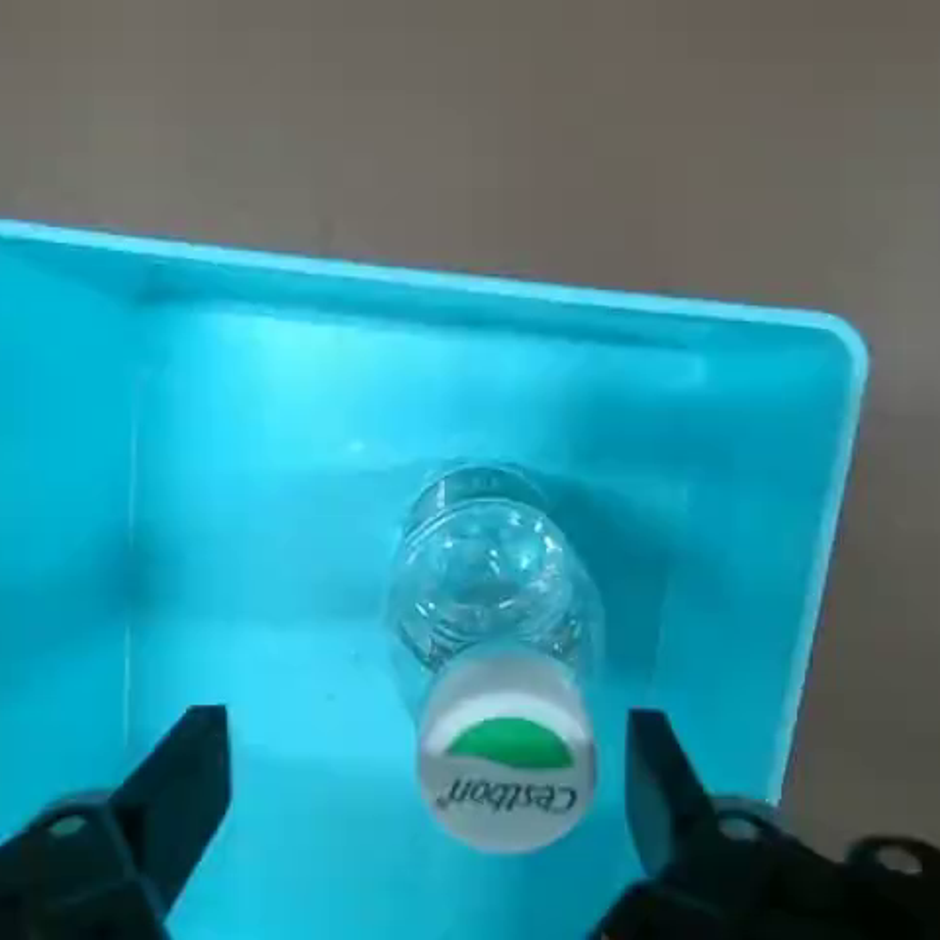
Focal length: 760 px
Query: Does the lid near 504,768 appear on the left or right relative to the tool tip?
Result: right
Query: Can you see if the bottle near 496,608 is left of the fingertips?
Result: no
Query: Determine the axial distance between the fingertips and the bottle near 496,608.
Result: 23 millimeters
